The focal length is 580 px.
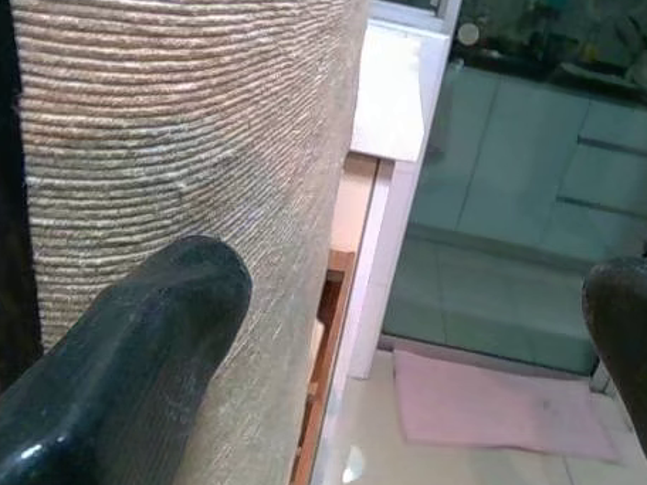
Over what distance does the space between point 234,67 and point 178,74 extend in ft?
0.051

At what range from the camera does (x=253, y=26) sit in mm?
115

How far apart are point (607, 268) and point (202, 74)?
0.079 metres

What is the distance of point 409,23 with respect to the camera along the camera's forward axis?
40.98 inches

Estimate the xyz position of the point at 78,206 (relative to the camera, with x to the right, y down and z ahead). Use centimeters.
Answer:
(-4.1, -0.6, 10.0)

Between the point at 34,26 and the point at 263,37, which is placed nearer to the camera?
the point at 34,26

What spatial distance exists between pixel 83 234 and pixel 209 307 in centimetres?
3.2

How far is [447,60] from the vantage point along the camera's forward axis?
1.150 metres

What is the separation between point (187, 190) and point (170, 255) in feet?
0.085

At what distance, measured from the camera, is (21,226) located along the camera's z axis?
0.099m

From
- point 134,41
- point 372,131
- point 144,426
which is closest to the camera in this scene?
point 144,426

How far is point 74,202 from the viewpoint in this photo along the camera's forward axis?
10.0cm

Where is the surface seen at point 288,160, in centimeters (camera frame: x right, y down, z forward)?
(-0.9, -2.2, 15.9)

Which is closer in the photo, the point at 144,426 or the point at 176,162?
the point at 144,426

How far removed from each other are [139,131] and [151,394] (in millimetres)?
49

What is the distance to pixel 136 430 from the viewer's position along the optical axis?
6.6cm

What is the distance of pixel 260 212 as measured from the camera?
14.7cm

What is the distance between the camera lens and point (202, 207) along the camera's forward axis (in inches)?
4.66

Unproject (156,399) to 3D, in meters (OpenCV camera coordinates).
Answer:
(-0.019, 0.018, 0.069)

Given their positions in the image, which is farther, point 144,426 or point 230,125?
point 230,125

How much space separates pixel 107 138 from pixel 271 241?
0.069 meters

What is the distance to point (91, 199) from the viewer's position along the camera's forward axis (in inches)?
3.95

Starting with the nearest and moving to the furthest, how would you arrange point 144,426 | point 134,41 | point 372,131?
point 144,426
point 134,41
point 372,131
